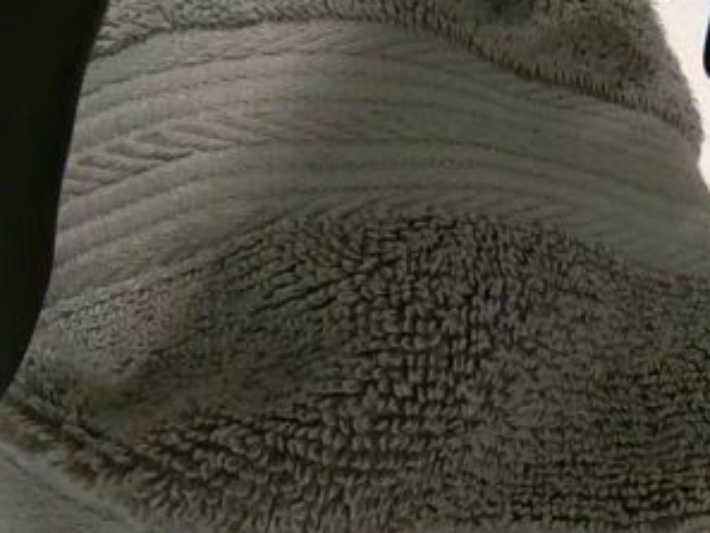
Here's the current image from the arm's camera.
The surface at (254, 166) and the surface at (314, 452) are 2 inches apart.
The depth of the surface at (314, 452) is 6 inches.
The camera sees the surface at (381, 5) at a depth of 7 inches.
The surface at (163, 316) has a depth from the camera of 6 inches.
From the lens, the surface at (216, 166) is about 6 inches away.
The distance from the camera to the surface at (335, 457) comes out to 6 inches.
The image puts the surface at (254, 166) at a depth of 6 inches.
